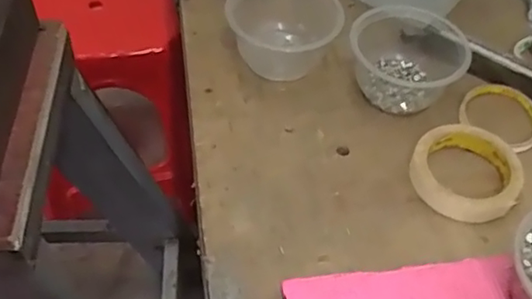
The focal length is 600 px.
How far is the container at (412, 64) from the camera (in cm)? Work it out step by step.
Opposite edges: (353, 59), (471, 59)
True size ≈ 12.0 cm
Apparent size = 471 - 353 = 118 px
Depth = focal length · true size / apparent size = 600 · 12.0 / 118 = 61.0 cm
